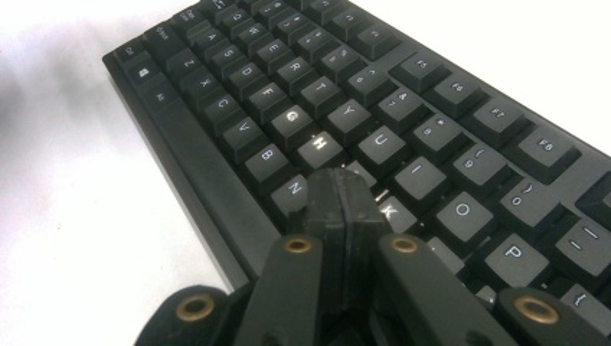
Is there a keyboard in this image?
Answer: Yep
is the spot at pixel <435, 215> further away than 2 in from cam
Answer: Yep
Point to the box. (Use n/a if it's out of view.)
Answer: n/a
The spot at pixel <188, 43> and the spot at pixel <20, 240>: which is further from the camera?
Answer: spot at pixel <188, 43>
